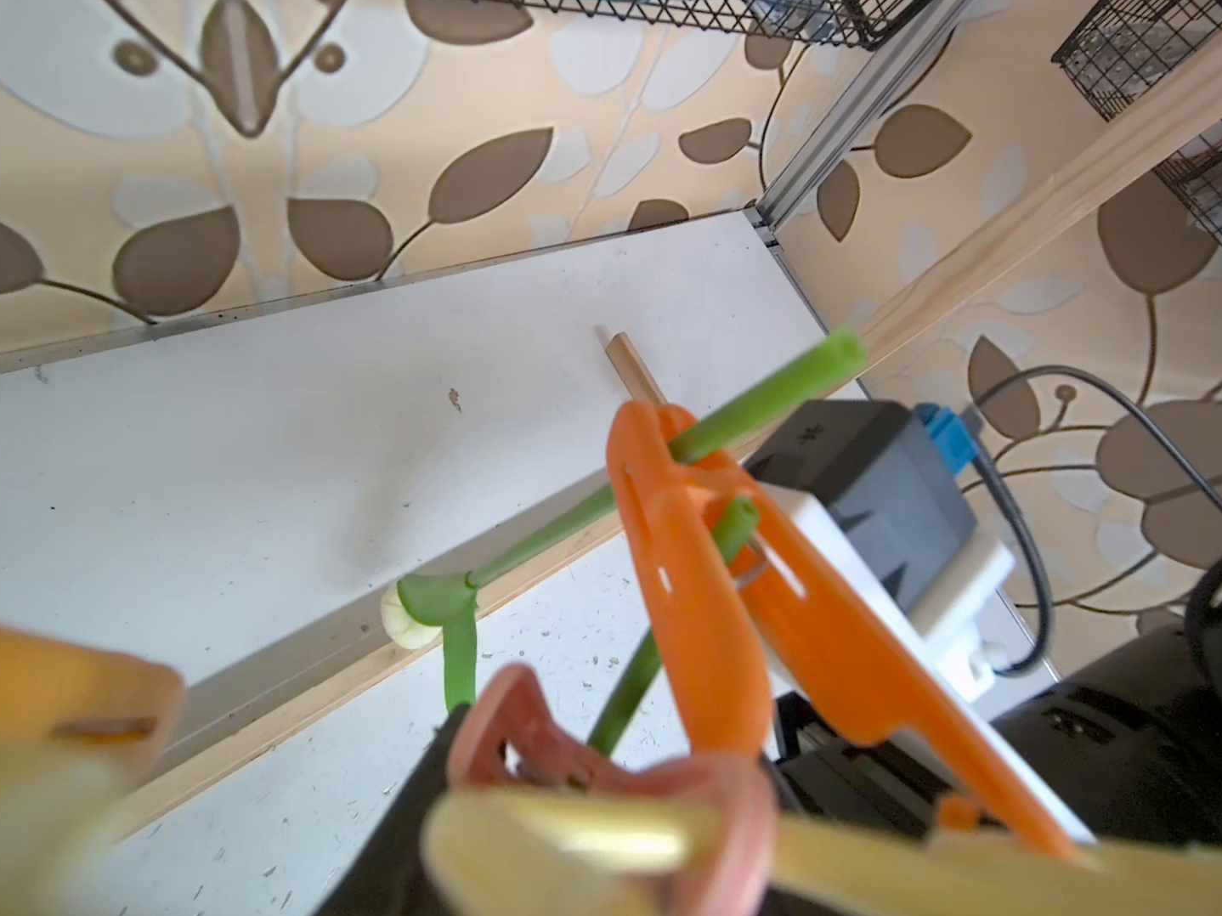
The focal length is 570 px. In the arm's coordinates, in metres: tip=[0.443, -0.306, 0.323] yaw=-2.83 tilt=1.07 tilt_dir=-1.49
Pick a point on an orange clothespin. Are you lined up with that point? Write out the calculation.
Orange clothespin: pixel (674, 573)
Going straight down, the gripper lands at: (597, 731)
Gap right in the image ≈ 0.002 m
Gap up in the image ≈ 0.018 m
Image right, in the arm's axes = (cos(yaw), sin(yaw)) = (cos(-2.83), sin(-2.83)) = (-0.952, -0.307)
Image up, in the arm's axes = (-sin(yaw), cos(yaw)) = (0.307, -0.952)
Move = gap right · image right + gap up · image up = 0.002 · (-0.952, -0.307) + 0.018 · (0.307, -0.952) = (0.004, -0.018) m
New position = tip + move = (0.443, -0.306) + (0.004, -0.018) = (0.447, -0.324) m
Distance to move = √(0.004² + (-0.018)²) = 0.018 m
Lined up (within 0.02 m)? 0.018 < 0.02, so yes
